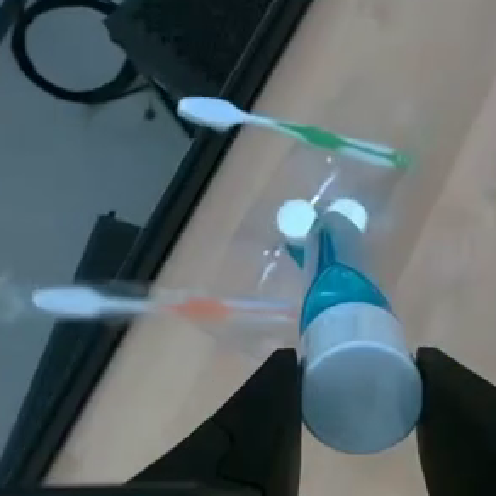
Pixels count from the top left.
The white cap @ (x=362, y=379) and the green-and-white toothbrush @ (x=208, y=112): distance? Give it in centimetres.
approx 21.6 centimetres

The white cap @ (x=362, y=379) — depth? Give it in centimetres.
Somewhere near 9.4 centimetres.

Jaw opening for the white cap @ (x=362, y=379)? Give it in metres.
About 0.020 metres, judging by the image.

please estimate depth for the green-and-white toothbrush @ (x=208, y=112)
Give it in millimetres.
Close to 277 millimetres.

